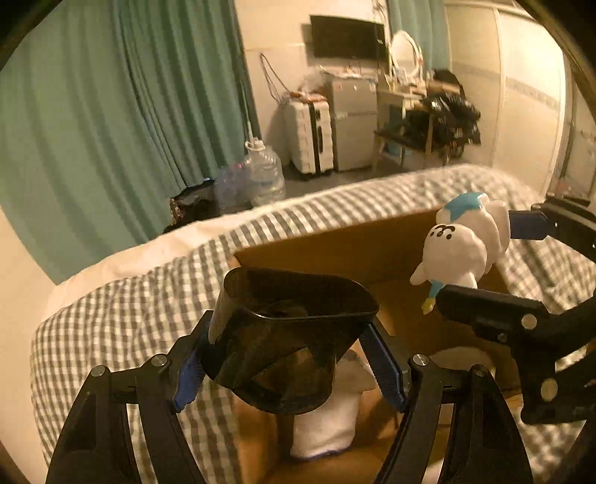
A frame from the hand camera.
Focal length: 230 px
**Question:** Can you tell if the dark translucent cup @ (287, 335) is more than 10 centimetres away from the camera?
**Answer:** no

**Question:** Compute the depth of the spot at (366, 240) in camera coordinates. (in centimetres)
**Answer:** Its depth is about 19.7 centimetres.

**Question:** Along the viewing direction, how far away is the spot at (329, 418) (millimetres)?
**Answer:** Approximately 137 millimetres.

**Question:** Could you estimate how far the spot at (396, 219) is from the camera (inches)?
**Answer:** Maybe 7.2 inches.

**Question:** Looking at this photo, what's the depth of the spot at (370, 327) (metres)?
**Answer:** 0.095 metres.

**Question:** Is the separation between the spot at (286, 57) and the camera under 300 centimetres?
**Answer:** yes

